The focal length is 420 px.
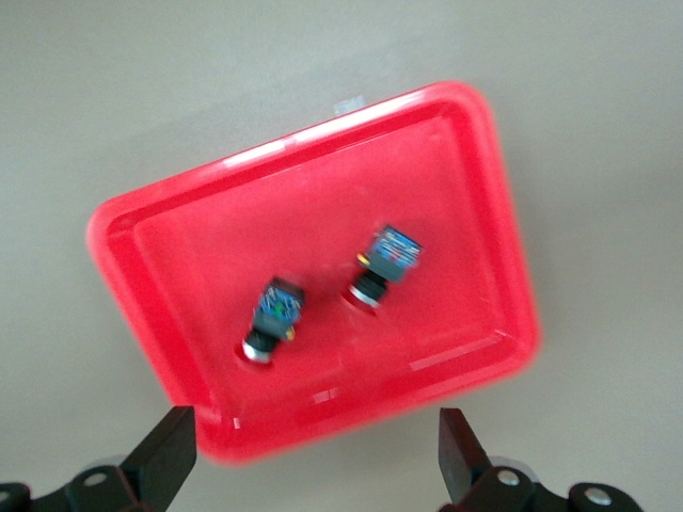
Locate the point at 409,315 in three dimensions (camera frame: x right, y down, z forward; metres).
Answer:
(0.061, 0.052, 0.391)

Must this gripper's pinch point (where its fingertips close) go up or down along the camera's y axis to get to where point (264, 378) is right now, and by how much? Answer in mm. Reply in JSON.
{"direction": "down", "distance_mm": 52}

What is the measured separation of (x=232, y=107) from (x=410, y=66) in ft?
0.484

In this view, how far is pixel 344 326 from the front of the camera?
15.40 inches

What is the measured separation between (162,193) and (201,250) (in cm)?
6.0

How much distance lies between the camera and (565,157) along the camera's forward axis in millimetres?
359

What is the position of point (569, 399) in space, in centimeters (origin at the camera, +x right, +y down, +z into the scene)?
(23.4, 14.5, 42.7)

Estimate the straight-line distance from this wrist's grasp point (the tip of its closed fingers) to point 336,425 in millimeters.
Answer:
243

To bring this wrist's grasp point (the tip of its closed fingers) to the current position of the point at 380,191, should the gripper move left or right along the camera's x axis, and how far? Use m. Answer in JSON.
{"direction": "right", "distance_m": 0.041}

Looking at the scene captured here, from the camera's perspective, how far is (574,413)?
43.2 cm

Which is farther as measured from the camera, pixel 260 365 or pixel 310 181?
pixel 260 365

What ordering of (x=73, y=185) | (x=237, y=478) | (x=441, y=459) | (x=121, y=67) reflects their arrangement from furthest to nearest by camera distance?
1. (x=237, y=478)
2. (x=73, y=185)
3. (x=121, y=67)
4. (x=441, y=459)

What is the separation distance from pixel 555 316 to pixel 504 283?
78 mm

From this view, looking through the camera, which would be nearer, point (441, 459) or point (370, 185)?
point (441, 459)

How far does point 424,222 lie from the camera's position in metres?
0.367

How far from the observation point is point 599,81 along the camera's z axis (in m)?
0.343

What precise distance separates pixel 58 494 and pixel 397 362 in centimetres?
32.6

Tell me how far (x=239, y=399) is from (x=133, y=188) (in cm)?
21.9

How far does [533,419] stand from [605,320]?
12.6 centimetres

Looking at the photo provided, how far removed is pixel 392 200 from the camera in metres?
0.360

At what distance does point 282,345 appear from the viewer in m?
0.393

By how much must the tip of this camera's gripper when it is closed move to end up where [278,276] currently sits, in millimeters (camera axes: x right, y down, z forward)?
(-50, -48, 210)

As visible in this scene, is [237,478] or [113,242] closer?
[113,242]

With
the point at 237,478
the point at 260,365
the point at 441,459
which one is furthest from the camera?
the point at 237,478

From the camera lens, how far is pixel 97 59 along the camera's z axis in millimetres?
318

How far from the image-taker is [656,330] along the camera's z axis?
0.411 metres

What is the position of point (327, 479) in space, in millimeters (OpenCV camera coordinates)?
(-19, 233, 438)
